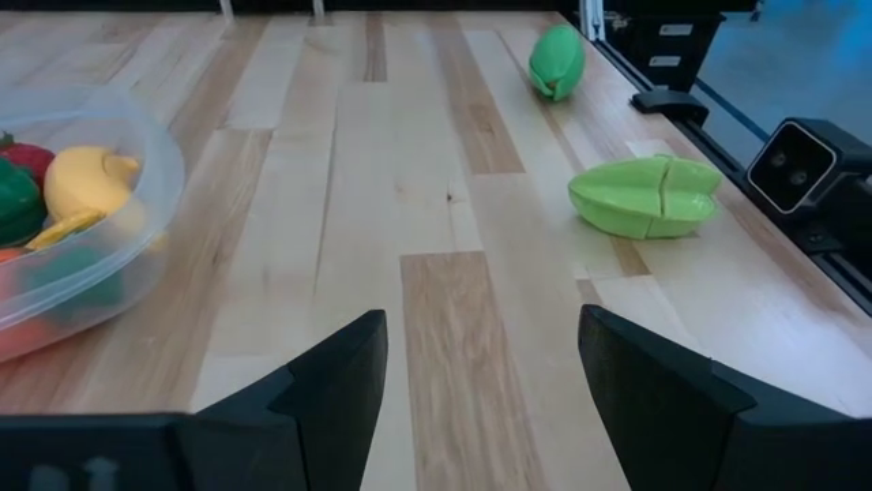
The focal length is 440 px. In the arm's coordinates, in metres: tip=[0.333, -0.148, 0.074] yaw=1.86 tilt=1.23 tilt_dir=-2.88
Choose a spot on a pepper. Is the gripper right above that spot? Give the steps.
Pepper: at (22, 206)
Going straight down, the gripper lands at: (452, 477)
Offset right in the picture: about -0.209 m
Offset up in the picture: about 0.102 m
Picture right, in the arm's axes = (cos(yaw), sin(yaw)) = (cos(1.86), sin(1.86)) = (-0.285, 0.958)
Picture up, in the arm's axes = (-sin(yaw), cos(yaw)) = (-0.958, -0.285)
Move = offset right * picture right + offset up * picture up = -0.209 * (-0.285, 0.958) + 0.102 * (-0.958, -0.285) = (-0.038, -0.229) m
Target = tip + move = (0.333, -0.148) + (-0.038, -0.229) = (0.295, -0.377) m
Length of the move = sqrt((-0.038)^2 + (-0.229)^2) = 0.232 m
Lined up (within 0.02 m)? 0.232 >= 0.02, so no
